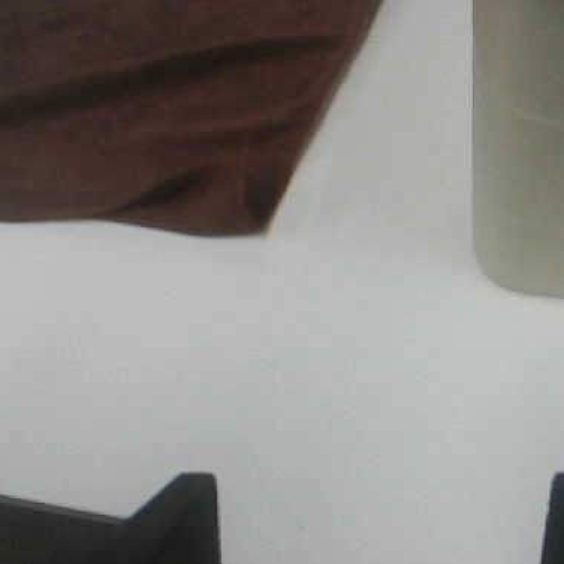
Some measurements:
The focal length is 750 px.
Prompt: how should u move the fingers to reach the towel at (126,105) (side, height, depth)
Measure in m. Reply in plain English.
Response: 0.153 m left, 0.037 m up and 0.402 m forward, relative to the hand.

